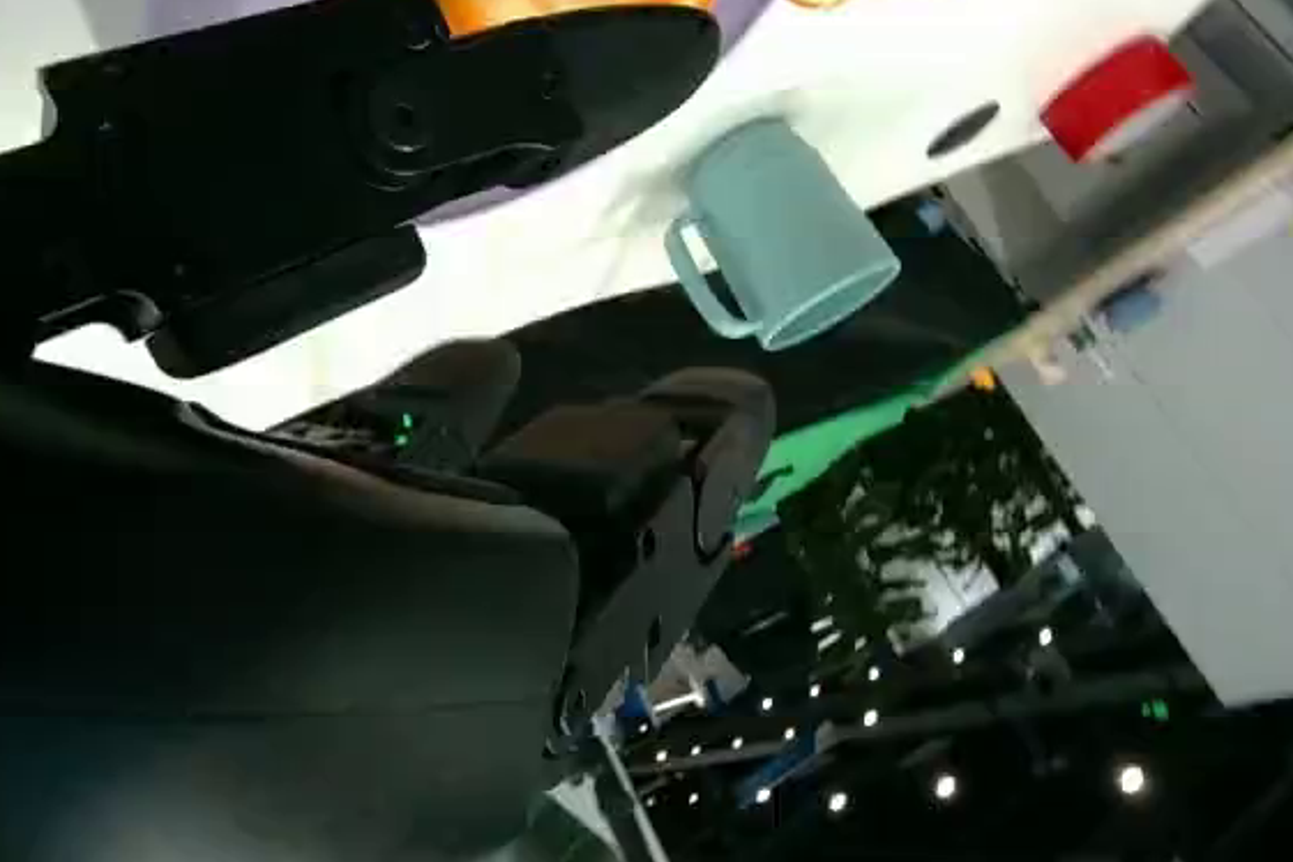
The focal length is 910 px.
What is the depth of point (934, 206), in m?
1.116
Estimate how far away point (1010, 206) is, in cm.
200.4
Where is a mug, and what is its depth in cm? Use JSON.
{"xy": [798, 252], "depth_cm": 42.0}
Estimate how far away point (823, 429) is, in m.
0.994
